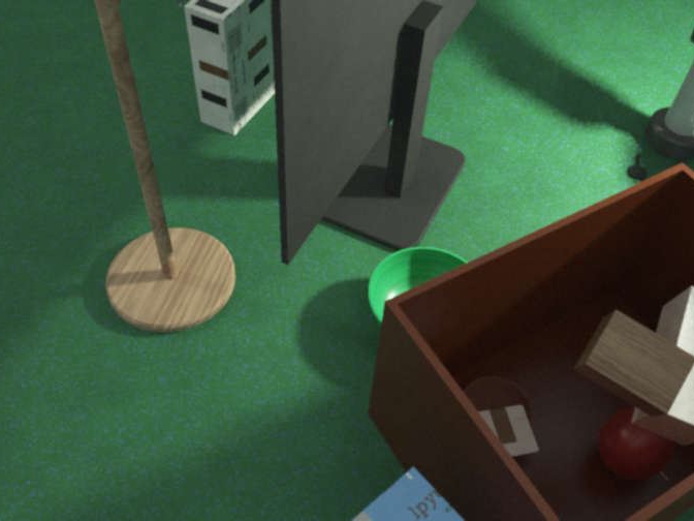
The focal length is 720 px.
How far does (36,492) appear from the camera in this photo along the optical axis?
0.744m

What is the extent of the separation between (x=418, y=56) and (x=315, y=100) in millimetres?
223

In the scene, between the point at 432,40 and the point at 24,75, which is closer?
the point at 432,40

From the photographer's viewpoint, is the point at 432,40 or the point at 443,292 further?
the point at 432,40

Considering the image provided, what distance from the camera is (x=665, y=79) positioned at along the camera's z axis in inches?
48.45

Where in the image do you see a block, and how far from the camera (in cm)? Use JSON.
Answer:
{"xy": [635, 364], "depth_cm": 65.5}

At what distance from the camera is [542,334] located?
89.0cm

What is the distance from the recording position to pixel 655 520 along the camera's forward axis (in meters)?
0.591

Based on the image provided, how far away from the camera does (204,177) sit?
103.5 centimetres

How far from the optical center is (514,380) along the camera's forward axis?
847mm

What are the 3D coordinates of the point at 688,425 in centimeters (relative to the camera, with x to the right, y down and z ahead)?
(32.0, 15.4, 67.6)

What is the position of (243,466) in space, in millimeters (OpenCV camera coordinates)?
(-111, 219, 771)

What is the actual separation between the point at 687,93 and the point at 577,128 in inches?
6.44

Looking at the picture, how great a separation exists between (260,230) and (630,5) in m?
0.881

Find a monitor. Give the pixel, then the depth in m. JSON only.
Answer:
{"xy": [347, 110], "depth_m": 0.749}

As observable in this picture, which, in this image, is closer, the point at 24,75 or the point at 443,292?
the point at 443,292

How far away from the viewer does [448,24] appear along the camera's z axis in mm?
995

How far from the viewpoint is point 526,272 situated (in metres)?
0.744

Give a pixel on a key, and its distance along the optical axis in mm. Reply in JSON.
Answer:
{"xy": [637, 171], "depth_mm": 1080}

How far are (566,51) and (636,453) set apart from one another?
0.784m
